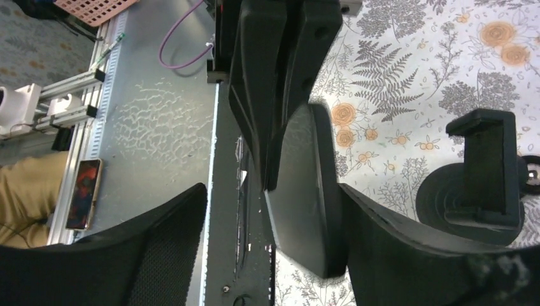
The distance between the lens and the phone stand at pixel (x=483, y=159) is eighteen centimetres.
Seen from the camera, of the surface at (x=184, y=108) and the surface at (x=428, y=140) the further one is the surface at (x=184, y=108).
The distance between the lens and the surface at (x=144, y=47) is seventy-one centimetres.
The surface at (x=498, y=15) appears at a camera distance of thirty-nine centimetres.
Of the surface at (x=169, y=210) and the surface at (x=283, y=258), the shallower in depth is the surface at (x=169, y=210).
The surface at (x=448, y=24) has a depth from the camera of forty-two centimetres.
